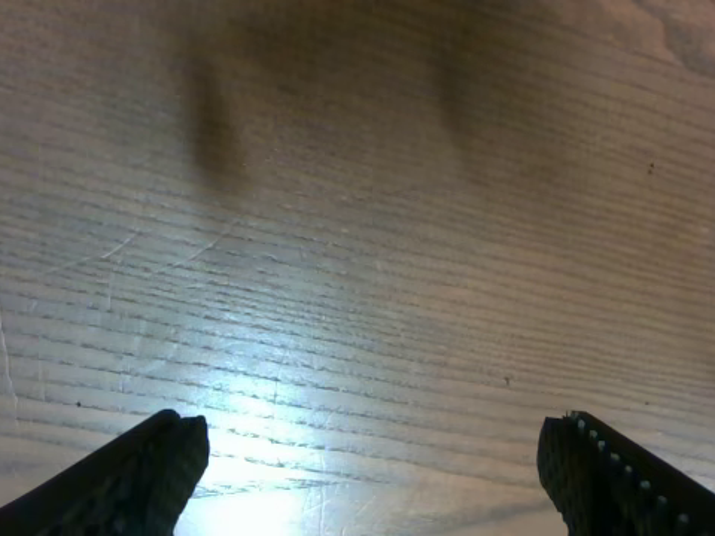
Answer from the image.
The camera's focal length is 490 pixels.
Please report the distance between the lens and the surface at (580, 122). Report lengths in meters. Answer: approx. 0.167 m
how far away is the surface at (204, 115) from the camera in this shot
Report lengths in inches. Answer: approx. 5.7 in
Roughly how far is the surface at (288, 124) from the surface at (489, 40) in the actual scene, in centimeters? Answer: approx. 7.0 cm
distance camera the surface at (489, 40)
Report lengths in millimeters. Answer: approx. 154 mm
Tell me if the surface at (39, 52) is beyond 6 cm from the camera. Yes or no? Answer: yes
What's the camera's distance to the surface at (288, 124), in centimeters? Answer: approx. 15.0 cm
